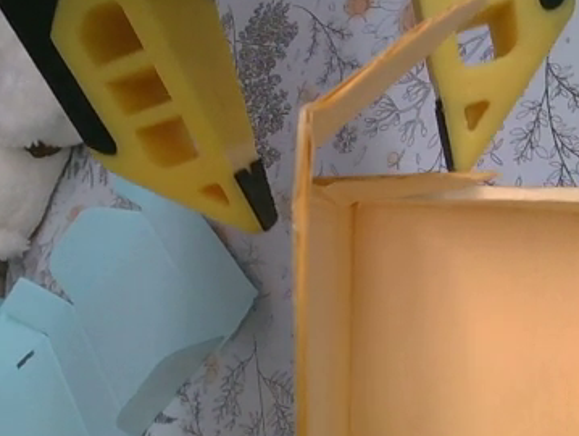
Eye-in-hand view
Camera distance of point (244, 55)?
1. 0.469m
2. 0.712m
1
Camera distance of point (195, 197)?
1. 0.282m
2. 0.062m
3. 0.133m
4. 0.600m
3
Camera distance of point (145, 330)?
1. 0.148m
2. 0.312m
3. 0.453m
4. 0.214m
3
Camera distance of point (100, 254)?
1. 0.500m
2. 0.895m
3. 1.602m
1
Camera distance of point (541, 252)?
1. 0.596m
2. 0.223m
3. 0.364m
2
Camera distance of point (449, 299)?
1. 0.128m
2. 0.225m
3. 0.395m
2
distance camera point (315, 84)
1. 0.418m
2. 0.826m
1
Any idea how far point (315, 84) is from point (145, 330)?
1. 0.099m
2. 0.210m
2
